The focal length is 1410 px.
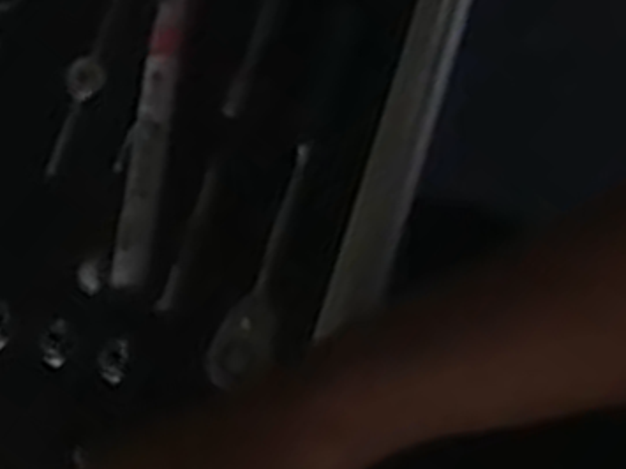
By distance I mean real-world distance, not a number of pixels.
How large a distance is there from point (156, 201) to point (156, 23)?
83 mm

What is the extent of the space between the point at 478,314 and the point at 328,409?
0.061 meters

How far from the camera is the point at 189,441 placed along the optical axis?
0.484 metres

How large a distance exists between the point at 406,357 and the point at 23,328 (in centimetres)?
17.3

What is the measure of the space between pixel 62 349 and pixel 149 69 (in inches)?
4.80

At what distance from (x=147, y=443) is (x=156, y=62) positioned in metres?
0.179

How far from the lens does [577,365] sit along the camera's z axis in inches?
18.68

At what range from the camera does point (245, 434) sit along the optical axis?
480 millimetres

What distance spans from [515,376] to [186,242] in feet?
0.574

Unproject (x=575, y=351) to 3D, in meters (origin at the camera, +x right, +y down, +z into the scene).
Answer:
(0.089, 0.040, 0.474)

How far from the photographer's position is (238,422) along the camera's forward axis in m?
0.486

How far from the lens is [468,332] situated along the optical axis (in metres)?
0.481

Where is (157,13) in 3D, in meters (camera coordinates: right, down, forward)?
(-0.066, -0.095, 0.607)

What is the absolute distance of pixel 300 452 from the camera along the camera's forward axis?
0.471 m

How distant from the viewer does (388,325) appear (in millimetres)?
496

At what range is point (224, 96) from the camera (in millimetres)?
608

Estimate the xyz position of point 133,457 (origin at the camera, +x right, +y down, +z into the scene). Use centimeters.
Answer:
(-6.1, 7.6, 48.3)

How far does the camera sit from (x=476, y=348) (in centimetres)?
47.8
